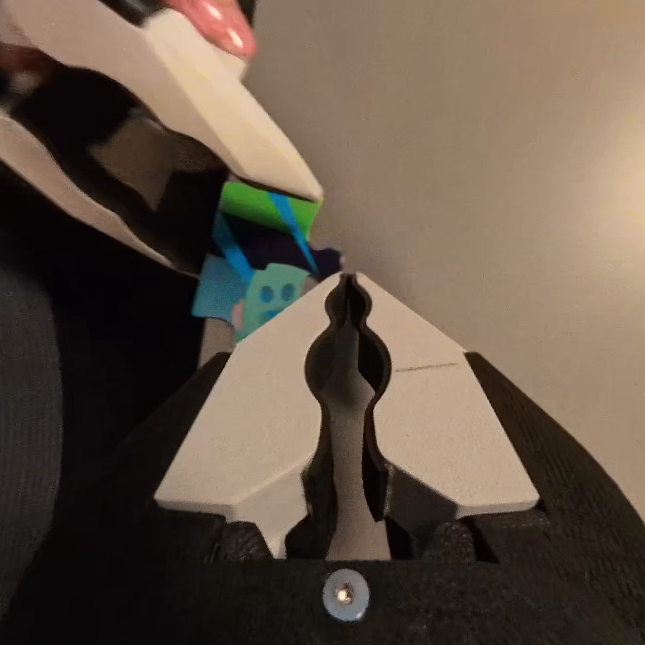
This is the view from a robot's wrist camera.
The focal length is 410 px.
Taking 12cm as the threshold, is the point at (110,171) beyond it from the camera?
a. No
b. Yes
b
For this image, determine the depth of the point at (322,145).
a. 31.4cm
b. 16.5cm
b
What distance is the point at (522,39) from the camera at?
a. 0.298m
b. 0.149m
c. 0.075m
b
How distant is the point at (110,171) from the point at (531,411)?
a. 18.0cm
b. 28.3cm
a
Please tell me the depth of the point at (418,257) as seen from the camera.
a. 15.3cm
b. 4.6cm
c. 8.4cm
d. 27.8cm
a
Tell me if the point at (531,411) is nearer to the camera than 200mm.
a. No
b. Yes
b
